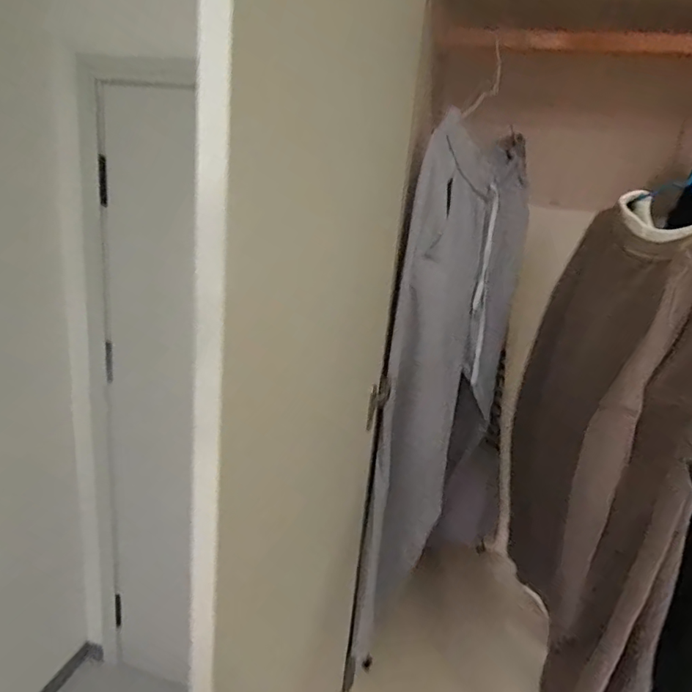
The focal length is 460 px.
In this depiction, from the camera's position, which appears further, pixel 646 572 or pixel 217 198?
pixel 646 572

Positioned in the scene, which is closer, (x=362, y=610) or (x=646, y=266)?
(x=646, y=266)

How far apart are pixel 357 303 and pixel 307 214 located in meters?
0.13

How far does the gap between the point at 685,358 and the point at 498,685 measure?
3.491ft

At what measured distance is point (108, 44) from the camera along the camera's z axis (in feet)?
3.46

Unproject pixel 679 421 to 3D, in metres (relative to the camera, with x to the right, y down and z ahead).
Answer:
(0.301, 0.068, 0.419)

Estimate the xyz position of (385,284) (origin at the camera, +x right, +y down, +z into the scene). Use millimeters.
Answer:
(48, -74, 560)

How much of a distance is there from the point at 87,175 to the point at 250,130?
1.05 m

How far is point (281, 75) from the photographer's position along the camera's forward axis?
0.36 meters

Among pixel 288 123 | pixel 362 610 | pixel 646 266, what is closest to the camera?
pixel 288 123

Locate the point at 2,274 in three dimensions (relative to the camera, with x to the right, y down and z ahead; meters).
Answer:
(-0.455, -0.095, 0.619)

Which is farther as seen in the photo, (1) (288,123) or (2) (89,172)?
(2) (89,172)

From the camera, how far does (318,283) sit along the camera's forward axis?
514 millimetres

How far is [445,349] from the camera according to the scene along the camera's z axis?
76.4 cm

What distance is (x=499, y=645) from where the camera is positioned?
113.8 cm

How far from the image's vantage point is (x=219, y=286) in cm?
24.6

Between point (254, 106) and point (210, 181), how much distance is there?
0.17 metres

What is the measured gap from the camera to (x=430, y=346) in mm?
744

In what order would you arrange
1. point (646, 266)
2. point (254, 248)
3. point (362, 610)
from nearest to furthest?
point (254, 248)
point (646, 266)
point (362, 610)

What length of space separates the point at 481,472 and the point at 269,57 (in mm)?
1060

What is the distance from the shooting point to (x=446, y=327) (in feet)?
2.49

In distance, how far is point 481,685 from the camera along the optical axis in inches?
44.94

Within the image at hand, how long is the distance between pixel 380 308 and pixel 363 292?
0.04 metres
